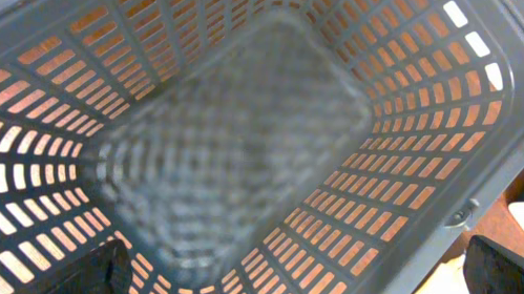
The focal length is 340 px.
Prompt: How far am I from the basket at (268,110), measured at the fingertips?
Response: Around 0.383 metres.

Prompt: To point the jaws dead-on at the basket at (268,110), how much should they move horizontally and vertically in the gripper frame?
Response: Left 0.044 metres; down 0.103 metres.

